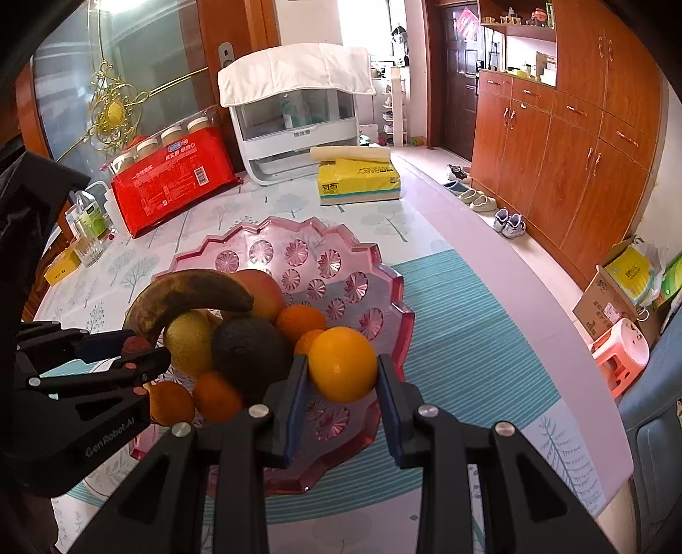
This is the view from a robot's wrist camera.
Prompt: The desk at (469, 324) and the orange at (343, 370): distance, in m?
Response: 0.195

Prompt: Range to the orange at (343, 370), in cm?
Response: 10.0

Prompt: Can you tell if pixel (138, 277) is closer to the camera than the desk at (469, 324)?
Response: Nope

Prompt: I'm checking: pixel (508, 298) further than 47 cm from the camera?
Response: Nope

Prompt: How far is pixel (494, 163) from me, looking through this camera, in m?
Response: 1.548

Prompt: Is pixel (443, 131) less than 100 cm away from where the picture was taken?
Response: Nope

